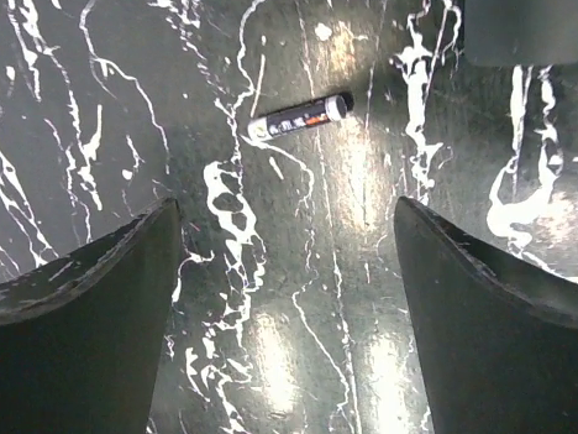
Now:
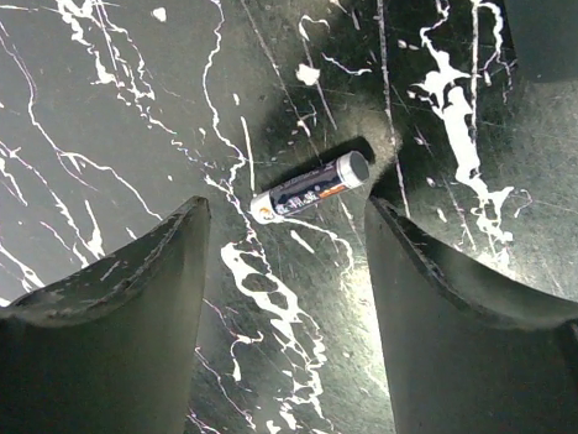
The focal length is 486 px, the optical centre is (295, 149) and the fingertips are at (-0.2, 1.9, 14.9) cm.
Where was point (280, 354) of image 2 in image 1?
[224, 275]
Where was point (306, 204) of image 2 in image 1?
[294, 128]
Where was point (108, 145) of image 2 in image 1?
[141, 58]
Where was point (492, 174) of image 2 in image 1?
[430, 131]
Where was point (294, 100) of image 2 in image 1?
[307, 50]
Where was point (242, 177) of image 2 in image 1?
[246, 105]
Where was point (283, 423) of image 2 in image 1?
[202, 351]
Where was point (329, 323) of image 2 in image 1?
[275, 247]
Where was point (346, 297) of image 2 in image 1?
[297, 223]
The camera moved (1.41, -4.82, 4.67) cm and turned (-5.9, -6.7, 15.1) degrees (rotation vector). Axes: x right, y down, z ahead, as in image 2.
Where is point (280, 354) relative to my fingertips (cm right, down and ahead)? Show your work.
Match in image 1: (224, 275)
Lens distortion: small
Without the rotation = (224, 275) rotated by (5.9, 6.7, -15.1) degrees = (309, 229)
Shift in y = 229 - 354 = -125 px
Pixels from centre = 229 - 149 = 80 px
Depth = (focal length · move down - pixels from centre · move ahead) / shift = (486 · (-4.82) - 80 · 4.67) / (-125) = (-2342.52 - 373.6) / (-125) = -2716.12 / (-125) = 21.7 cm
Right of the camera = (x - centre x) · depth / focal length = (280 - 295) · 21.7 / 486 = -0.7 cm
Down from the camera = (y - centre y) · depth / focal length = (354 - 149) · 21.7 / 486 = 9.2 cm
Offset = (right, down, depth) - fingertips = (-0.7, 9.2, 21.7) - (-0.2, 1.9, 14.9) = (-0.5, 7.3, 6.8) cm
Would closing now pinch that exact spot? no
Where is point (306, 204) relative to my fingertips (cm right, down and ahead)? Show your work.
Match in image 1: (294, 128)
Lens distortion: small
Without the rotation = (294, 128) rotated by (5.9, 6.7, -15.1) degrees = (339, 71)
Shift in y = 71 - 204 = -133 px
Pixels from centre = 71 - 149 = -78 px
Depth = (focal length · move down - pixels from centre · move ahead) / shift = (486 · (-4.82) - (-78) · 4.67) / (-133) = (-2342.52 - (-364.26)) / (-133) = -1978.26 / (-133) = 14.9 cm
Right of the camera = (x - centre x) · depth / focal length = (306 - 295) · 14.9 / 486 = 0.3 cm
Down from the camera = (y - centre y) · depth / focal length = (204 - 149) · 14.9 / 486 = 1.7 cm
Offset = (right, down, depth) - fingertips = (0.3, 1.7, 14.9) - (-0.2, 1.9, 14.9) = (0.5, -0.2, 0.0) cm
Would closing now pinch that exact spot? yes
